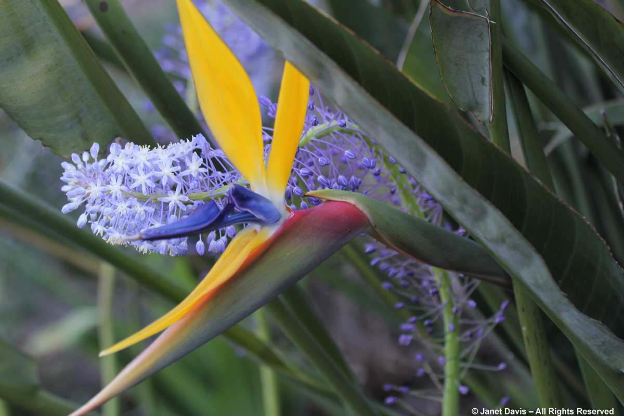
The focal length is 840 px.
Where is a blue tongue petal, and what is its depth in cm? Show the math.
Position in the image: (218, 216)
Endpoints: (128, 239), (271, 203)
Span in the image = sqrt((271 - 128)^2 + (239 - 203)^2) = 147 px
Real span: about 8.3 cm
Distance = focal length * real span / span in the image = 840 * 8.3 / 147 = 47.4 cm
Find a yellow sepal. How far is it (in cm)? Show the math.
Position in the image: (205, 285)
Endpoints: (100, 355), (269, 229)
Span in the image = sqrt((269 - 100)^2 + (355 - 229)^2) = 211 px
Real span: about 11.7 cm
Distance = focal length * real span / span in the image = 840 * 11.7 / 211 = 46.6 cm
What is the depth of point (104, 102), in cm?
60.6
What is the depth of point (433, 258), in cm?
49.4
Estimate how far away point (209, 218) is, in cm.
46.9
